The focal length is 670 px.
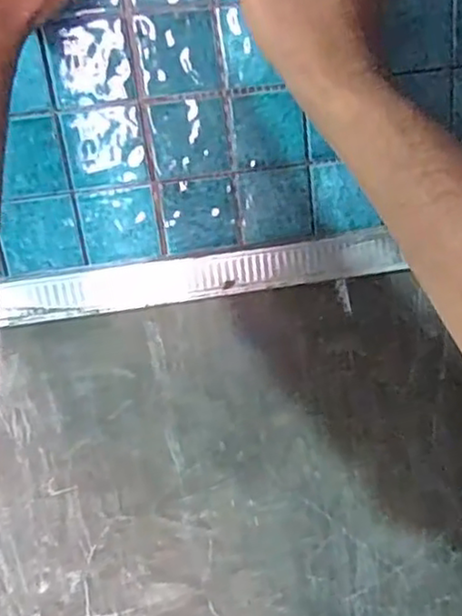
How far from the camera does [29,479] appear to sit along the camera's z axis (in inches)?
20.13

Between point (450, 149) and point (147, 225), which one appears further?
point (147, 225)

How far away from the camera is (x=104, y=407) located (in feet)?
1.630

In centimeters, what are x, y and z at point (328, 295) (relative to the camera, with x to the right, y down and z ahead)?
(7.2, -0.9, 48.8)

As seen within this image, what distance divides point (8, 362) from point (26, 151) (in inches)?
5.74

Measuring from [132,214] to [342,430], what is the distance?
236mm

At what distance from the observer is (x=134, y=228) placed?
1.466 feet

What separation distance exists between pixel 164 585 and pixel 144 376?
190 mm

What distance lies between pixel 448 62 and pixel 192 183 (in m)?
0.186

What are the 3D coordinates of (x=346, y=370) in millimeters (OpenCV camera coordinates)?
(90, 47, 514)

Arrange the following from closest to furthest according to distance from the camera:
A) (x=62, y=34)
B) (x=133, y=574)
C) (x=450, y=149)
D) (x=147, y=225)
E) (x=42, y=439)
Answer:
(x=450, y=149)
(x=62, y=34)
(x=147, y=225)
(x=42, y=439)
(x=133, y=574)

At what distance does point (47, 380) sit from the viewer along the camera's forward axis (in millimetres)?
482

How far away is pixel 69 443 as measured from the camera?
50.6 centimetres

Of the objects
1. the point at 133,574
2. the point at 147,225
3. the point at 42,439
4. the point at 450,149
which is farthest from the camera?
the point at 133,574

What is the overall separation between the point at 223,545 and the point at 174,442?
0.106 metres

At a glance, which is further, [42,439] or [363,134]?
[42,439]

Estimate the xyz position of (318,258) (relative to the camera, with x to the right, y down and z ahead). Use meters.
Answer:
(0.062, -0.035, 0.463)

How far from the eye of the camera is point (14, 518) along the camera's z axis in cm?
52.2

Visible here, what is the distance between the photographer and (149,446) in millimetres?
515

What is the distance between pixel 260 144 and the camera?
17.21 inches

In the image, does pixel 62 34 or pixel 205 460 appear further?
pixel 205 460

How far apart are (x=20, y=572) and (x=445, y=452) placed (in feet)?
1.148

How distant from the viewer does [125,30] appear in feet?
1.326
